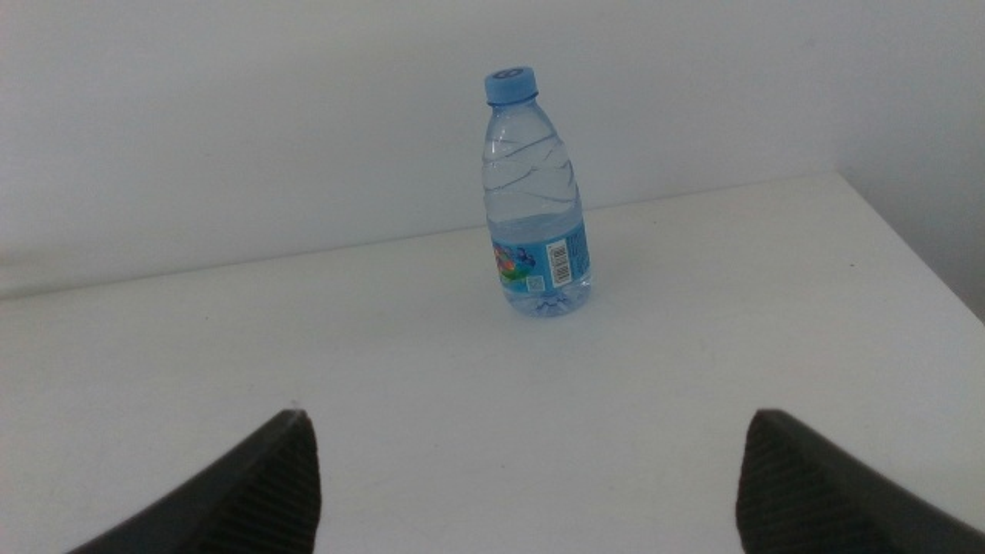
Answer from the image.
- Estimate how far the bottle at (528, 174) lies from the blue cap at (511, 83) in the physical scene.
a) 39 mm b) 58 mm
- b)
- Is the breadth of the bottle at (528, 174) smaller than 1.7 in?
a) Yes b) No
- b)
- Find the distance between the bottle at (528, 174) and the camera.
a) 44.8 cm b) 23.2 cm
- a)
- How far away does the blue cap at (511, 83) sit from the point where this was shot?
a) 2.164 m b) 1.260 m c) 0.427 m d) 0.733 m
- c)
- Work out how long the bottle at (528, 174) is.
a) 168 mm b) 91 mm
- a)
